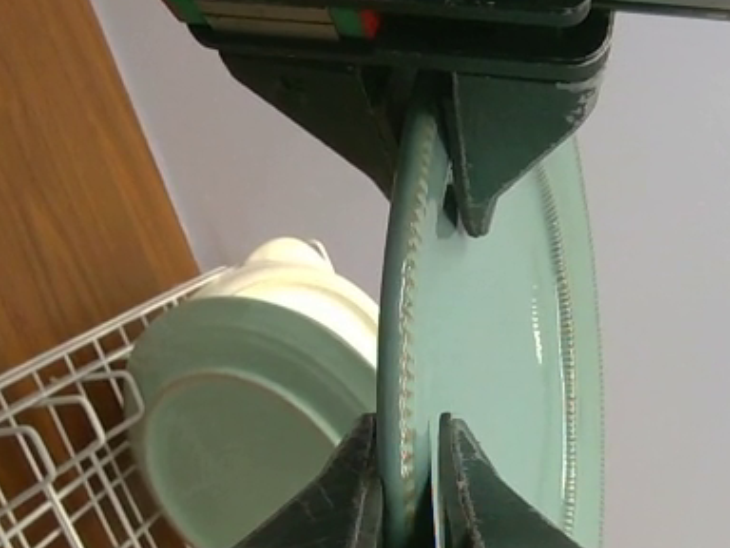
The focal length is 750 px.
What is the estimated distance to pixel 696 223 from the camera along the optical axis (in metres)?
0.55

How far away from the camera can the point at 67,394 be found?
446 mm

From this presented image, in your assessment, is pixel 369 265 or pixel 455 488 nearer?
pixel 455 488

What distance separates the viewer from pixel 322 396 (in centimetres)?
34.8

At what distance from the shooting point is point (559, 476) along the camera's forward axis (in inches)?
9.75

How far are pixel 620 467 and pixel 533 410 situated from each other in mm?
423

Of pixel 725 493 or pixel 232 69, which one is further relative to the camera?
pixel 725 493

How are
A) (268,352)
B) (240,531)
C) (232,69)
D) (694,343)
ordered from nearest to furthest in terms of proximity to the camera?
(232,69)
(268,352)
(240,531)
(694,343)

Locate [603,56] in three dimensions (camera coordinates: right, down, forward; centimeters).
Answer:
(3.1, -2.9, 9.8)

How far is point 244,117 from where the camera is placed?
641mm

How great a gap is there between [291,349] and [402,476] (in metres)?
0.25

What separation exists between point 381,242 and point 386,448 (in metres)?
0.52

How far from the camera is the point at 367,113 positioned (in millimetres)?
124

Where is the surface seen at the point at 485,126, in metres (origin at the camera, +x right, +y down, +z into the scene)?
(0.020, -0.024, 0.123)

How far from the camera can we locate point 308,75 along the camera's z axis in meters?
0.12

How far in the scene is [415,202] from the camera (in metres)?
0.12

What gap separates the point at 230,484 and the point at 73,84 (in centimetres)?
35.8

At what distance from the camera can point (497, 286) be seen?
0.679ft

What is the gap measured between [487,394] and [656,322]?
1.398ft

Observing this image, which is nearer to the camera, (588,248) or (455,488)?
(455,488)

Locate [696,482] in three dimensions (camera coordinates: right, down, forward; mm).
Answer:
(274, 172, 586)

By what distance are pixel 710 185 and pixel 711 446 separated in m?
0.21

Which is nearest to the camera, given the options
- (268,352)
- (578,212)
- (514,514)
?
(514,514)
